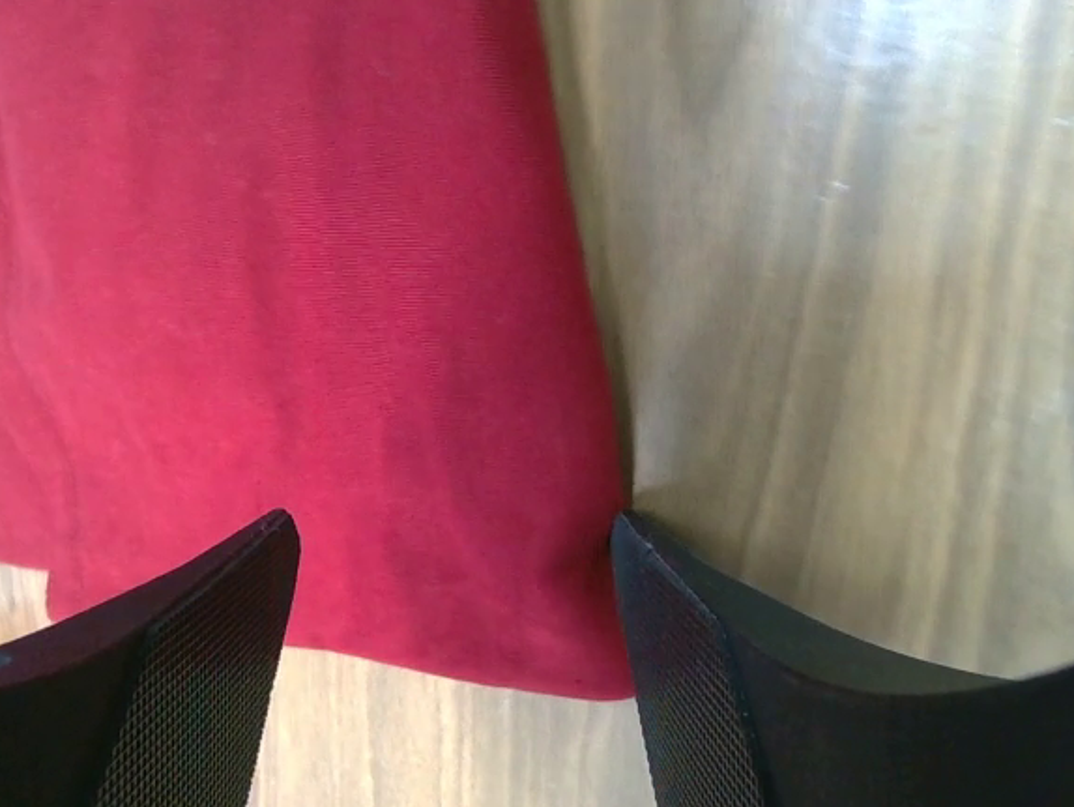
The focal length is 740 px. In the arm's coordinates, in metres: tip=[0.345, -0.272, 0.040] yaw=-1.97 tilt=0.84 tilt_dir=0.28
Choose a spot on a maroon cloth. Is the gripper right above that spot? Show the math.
Maroon cloth: pixel (229, 255)
Going straight down, the gripper lands at: (487, 507)
Error right in the picture ≈ -0.070 m
Error up in the picture ≈ 0.053 m
Picture right, in the arm's axes = (cos(yaw), sin(yaw)) = (cos(-1.97), sin(-1.97)) = (-0.389, -0.921)
Picture up, in the arm's axes = (-sin(yaw), cos(yaw)) = (0.921, -0.389)
Move = error right × picture right + error up × picture up = -0.070 × (-0.389, -0.921) + 0.053 × (0.921, -0.389) = (0.076, 0.044) m
Goal = tip + move = (0.345, -0.272) + (0.076, 0.044) = (0.421, -0.228) m
Distance to move = √(0.076² + 0.044²) = 0.088 m
Lined up (within 0.02 m)? 0.088 ≥ 0.02, so no
